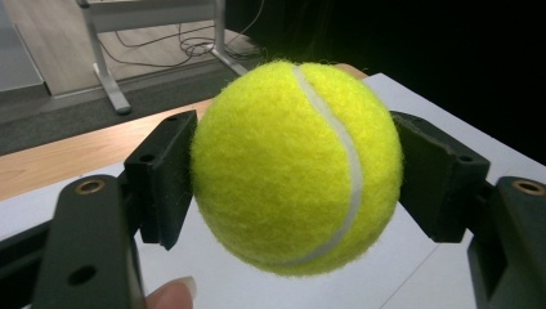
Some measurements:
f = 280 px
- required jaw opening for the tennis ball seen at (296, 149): 0.07 metres
